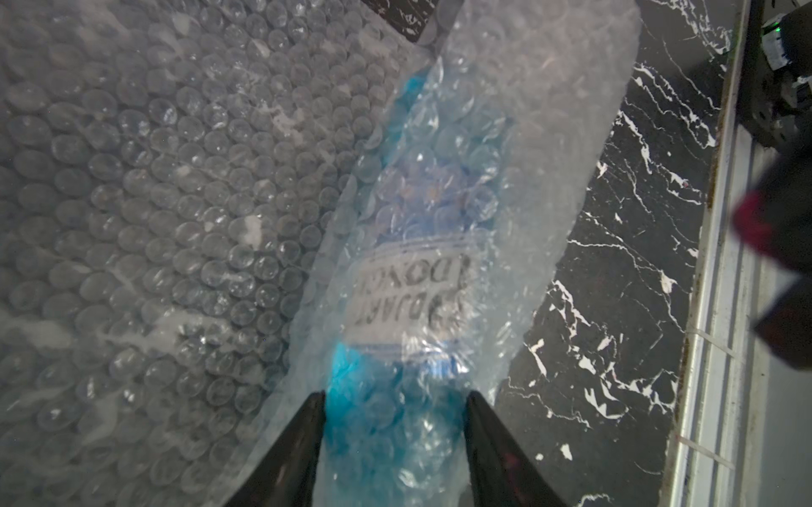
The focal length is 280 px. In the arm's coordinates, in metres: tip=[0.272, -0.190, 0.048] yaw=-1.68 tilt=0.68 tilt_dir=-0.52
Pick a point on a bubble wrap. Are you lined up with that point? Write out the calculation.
Bubble wrap: at (190, 120)
Going straight down, the gripper lands at: (396, 408)
Gap right in the image ≈ -0.079 m
Gap up in the image ≈ 0.102 m
Image right, in the arm's axes = (cos(yaw), sin(yaw)) = (cos(-1.68), sin(-1.68)) = (-0.109, -0.994)
Image up, in the arm's axes = (-sin(yaw), cos(yaw)) = (0.994, -0.109)
Move = gap right * image right + gap up * image up = -0.079 * (-0.109, -0.994) + 0.102 * (0.994, -0.109) = (0.110, 0.067) m
Target = tip + move = (0.272, -0.190) + (0.110, 0.067) = (0.382, -0.123) m
Distance to move = sqrt(0.110^2 + 0.067^2) = 0.129 m
Lined up (within 0.02 m)? 0.129 >= 0.02, so no
